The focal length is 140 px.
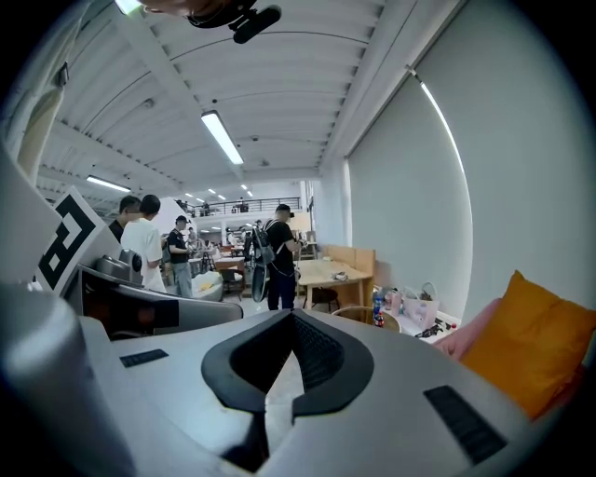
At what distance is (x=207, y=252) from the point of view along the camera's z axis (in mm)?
3613

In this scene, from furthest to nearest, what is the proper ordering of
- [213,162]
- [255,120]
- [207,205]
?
[207,205] > [213,162] > [255,120]

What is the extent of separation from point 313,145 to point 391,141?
62.29 inches

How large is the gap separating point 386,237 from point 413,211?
480 millimetres

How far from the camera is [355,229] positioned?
2.230 metres

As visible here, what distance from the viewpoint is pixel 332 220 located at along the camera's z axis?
2.734 m

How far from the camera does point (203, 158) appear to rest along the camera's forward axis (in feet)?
7.316

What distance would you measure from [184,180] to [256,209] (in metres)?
2.408

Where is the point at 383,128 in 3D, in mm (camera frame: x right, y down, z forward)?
(972, -1248, 1204)

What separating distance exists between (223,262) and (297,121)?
2.941 metres

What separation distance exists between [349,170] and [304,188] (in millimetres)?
2776

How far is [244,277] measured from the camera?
9.461ft

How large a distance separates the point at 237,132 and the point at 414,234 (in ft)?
8.648

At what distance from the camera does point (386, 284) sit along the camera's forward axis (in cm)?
149.4

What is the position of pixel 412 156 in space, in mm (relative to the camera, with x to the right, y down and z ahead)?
(1024, -723, 944)

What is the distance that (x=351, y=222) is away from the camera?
2.264 metres

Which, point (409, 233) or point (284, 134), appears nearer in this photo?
point (409, 233)

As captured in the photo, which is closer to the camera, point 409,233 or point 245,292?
point 409,233

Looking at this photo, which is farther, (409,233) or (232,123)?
(232,123)

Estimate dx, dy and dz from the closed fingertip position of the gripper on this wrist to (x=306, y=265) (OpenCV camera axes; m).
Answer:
(0.145, 0.389, 2.023)

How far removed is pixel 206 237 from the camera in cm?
455.0

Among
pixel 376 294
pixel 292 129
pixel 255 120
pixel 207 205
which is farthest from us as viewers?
pixel 207 205

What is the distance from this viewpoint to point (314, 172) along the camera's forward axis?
10.774ft

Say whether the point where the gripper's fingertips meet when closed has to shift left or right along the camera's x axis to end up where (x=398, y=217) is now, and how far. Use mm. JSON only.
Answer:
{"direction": "right", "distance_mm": 1043}

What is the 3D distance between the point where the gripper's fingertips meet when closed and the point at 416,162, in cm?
149.2

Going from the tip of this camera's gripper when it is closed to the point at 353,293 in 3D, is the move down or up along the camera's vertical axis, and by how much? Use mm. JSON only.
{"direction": "down", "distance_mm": 684}

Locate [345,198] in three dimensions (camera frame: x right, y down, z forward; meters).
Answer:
(0.819, -0.657, 2.267)
